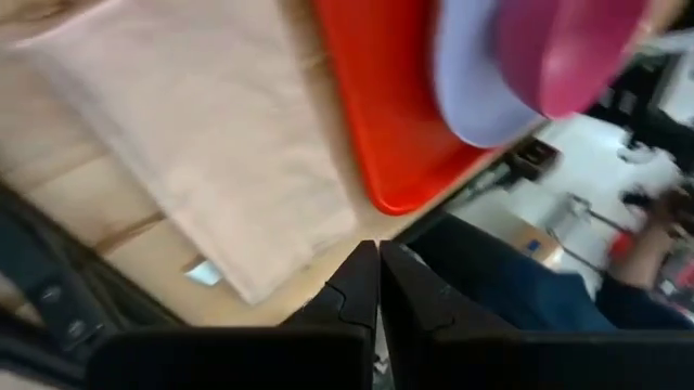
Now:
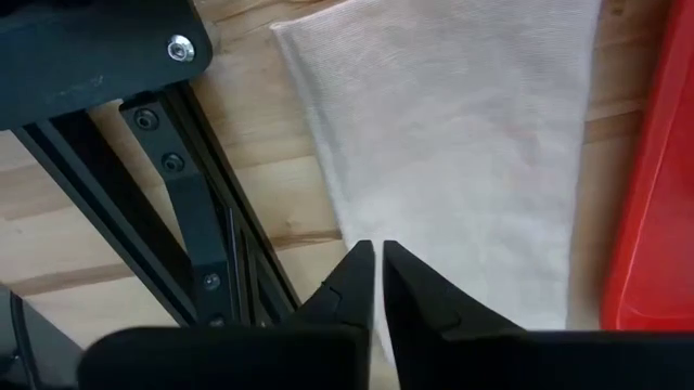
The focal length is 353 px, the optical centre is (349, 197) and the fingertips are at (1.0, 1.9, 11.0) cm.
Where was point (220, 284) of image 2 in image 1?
[61, 296]
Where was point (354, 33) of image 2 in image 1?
[102, 38]
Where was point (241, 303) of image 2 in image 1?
[98, 310]
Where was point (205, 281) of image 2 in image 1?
[42, 296]
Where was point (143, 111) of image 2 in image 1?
out of view
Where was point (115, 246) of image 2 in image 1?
out of view
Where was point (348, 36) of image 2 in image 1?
[98, 42]
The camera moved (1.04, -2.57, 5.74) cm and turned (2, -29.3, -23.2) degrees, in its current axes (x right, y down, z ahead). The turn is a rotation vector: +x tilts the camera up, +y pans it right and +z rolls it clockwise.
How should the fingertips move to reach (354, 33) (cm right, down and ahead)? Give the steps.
In image 1: (102, 38)
Lens distortion: small, but the parallax is too slight for a reliable depth
Depth ≈ 13.7 cm
Right of the camera = (x − centre x) × depth ÷ focal length = (354 − 349) × 13.7 ÷ 353 = 0.2 cm
Down from the camera = (y − centre y) × depth ÷ focal length = (33 − 197) × 13.7 ÷ 353 = -6.4 cm
Offset = (right, down, depth) − fingertips = (0.2, -6.4, 13.7) − (1.0, 1.9, 11.0) = (-0.8, -8.3, 2.7) cm
Would the fingertips close on that exact spot? no
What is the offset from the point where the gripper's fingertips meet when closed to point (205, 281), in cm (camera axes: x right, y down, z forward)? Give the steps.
In image 1: (42, 296)
Lens distortion: small
With the camera's turn undone = (42, 296) rotated by (-2, 29.3, 23.2) degrees = (260, 216)
Parallax in y = 216 − 281 = -65 px
Pixels from centre = 216 − 197 = 19 px
Depth = (focal length × move down − pixels from centre × move ahead) ÷ parallax = (353 × (-2.57) − 19 × 5.74) ÷ (-65) = (-907.21 − 109.06) ÷ (-65) = -1016.27 ÷ (-65) = 15.6 cm
Right of the camera = (x − centre x) × depth ÷ focal length = (205 − 349) × 15.6 ÷ 353 = -6.4 cm
Down from the camera = (y − centre y) × depth ÷ focal length = (281 − 197) × 15.6 ÷ 353 = 3.7 cm
Offset = (right, down, depth) − fingertips = (-6.4, 3.7, 15.6) − (1.0, 1.9, 11.0) = (-7.4, 1.8, 4.6) cm
Would the fingertips close on that exact spot? no
